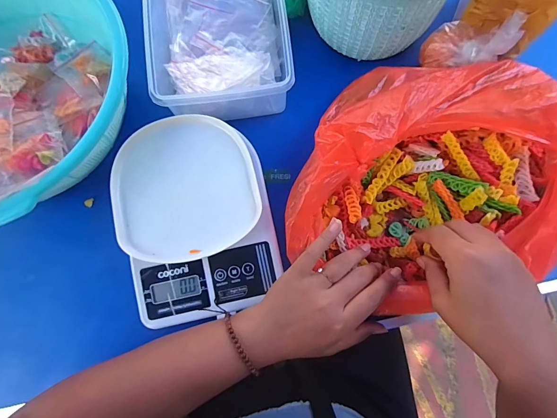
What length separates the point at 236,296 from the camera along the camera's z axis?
1.149ft

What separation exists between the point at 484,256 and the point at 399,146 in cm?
16.6

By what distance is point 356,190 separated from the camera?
0.36 m

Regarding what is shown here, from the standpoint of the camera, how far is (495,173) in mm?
321

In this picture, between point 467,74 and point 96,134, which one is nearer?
point 96,134

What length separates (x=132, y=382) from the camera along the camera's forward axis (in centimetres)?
29.0

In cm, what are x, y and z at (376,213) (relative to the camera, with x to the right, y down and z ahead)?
(11.2, 0.5, 36.3)

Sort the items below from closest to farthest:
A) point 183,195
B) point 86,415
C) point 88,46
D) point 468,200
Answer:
point 86,415, point 468,200, point 183,195, point 88,46

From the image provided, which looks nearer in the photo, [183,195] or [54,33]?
[183,195]

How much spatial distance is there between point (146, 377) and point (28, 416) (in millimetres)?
93

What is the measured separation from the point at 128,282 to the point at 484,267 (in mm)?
347

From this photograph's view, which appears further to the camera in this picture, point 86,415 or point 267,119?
point 267,119

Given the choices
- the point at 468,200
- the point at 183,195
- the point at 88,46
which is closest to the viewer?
the point at 468,200

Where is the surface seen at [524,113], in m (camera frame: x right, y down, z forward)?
(0.233, -0.090, 0.295)

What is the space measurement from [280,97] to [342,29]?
0.341 ft

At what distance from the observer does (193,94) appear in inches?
13.93

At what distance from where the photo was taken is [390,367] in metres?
0.51

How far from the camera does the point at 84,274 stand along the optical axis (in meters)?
0.38

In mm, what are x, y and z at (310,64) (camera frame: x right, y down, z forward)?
(43, -190, 426)

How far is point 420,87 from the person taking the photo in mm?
327

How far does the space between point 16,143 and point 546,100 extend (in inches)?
20.16

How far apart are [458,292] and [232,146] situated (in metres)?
0.26

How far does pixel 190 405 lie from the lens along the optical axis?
30.3 cm
